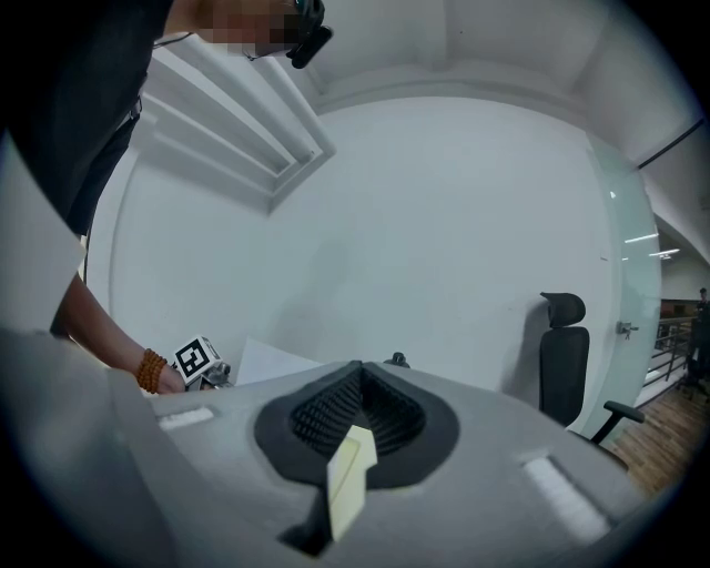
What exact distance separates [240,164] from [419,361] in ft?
5.51

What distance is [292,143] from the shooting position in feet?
2.99

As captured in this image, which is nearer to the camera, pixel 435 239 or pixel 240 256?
pixel 435 239

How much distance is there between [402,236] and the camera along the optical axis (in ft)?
2.86

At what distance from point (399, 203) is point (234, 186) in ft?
3.52

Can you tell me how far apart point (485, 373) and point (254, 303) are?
1577 millimetres

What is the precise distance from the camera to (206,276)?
799mm

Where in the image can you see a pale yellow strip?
(350, 478)

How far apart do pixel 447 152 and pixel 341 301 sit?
111.1cm

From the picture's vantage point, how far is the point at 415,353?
0.83m

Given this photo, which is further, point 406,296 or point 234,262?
point 234,262

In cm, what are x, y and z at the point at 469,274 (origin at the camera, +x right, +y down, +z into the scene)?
(57.2, -3.0, 75.8)

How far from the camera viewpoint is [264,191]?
3.697 ft

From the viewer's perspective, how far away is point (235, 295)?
1002mm

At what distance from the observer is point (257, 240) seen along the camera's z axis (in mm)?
1144

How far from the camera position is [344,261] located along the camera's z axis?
97.0 cm

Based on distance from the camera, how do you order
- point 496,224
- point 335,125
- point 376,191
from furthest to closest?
point 335,125
point 376,191
point 496,224

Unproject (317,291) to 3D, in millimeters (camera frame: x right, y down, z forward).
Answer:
(-243, 67, 1020)
